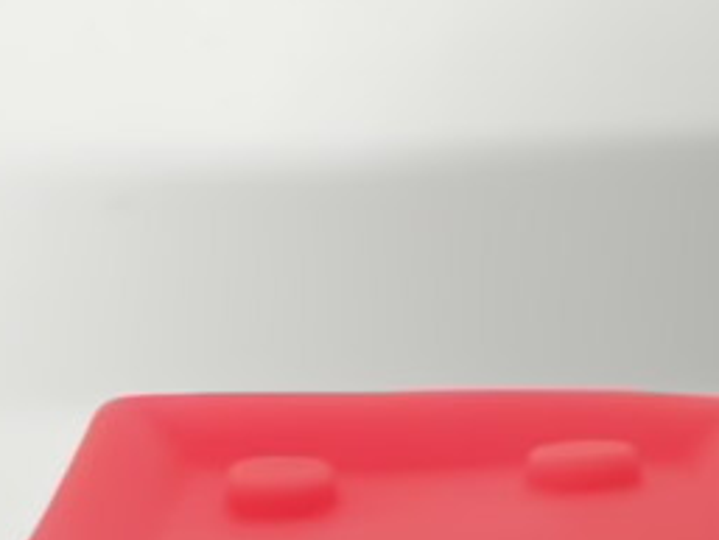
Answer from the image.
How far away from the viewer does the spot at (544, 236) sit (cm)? 23.0 centimeters
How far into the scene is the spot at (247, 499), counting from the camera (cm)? 9.1 centimeters
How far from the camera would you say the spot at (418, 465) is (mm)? 98 millimeters
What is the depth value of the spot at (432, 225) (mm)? 231 millimeters
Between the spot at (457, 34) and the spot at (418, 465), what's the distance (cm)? 13.7 centimeters
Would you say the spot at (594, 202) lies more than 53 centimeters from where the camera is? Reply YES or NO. NO
